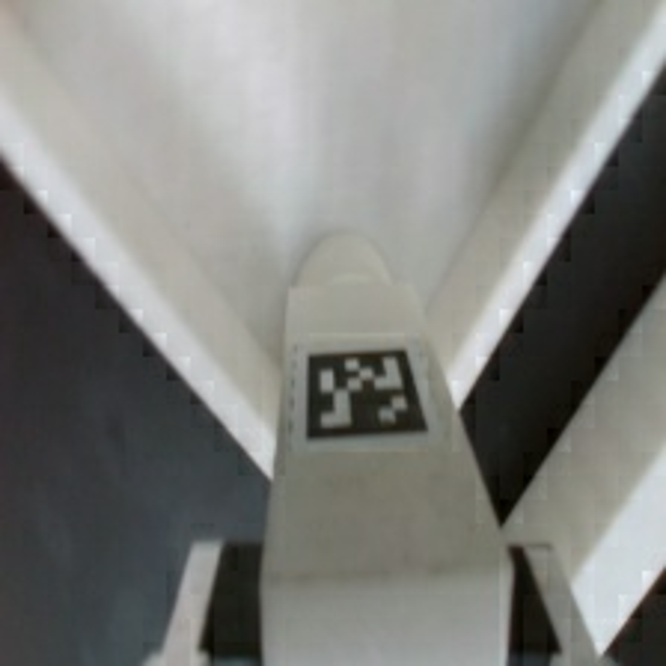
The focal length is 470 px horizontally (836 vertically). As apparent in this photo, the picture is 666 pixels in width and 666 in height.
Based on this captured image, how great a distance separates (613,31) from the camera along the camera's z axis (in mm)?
124

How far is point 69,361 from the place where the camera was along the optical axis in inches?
5.69

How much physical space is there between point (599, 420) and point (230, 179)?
0.124m

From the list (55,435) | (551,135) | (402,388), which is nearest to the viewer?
(402,388)

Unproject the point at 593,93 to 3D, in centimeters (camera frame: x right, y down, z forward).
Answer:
(6.5, -3.3, 11.9)

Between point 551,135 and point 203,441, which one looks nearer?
point 551,135

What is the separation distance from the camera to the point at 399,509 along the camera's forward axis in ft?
0.215

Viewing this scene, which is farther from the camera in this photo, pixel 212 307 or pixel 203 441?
pixel 203 441

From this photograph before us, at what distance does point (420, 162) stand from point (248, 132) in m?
0.050

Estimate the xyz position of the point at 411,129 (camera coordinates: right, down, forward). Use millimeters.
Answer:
(22, -32, 136)

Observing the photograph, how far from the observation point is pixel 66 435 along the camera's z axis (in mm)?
149

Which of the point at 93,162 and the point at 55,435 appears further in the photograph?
the point at 55,435

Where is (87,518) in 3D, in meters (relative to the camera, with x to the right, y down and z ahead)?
(-0.083, 0.036, 0.156)

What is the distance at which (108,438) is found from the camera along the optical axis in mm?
151

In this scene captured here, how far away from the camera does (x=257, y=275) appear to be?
0.464 ft

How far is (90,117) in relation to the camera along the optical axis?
0.128 metres

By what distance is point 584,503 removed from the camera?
147 millimetres

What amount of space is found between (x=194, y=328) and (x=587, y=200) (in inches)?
4.69

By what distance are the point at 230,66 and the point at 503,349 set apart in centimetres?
9.9

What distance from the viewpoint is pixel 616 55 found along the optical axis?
4.64 inches

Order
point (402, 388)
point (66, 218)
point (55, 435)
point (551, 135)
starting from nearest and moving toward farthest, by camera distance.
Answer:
point (402, 388)
point (66, 218)
point (551, 135)
point (55, 435)

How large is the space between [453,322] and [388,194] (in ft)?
0.095
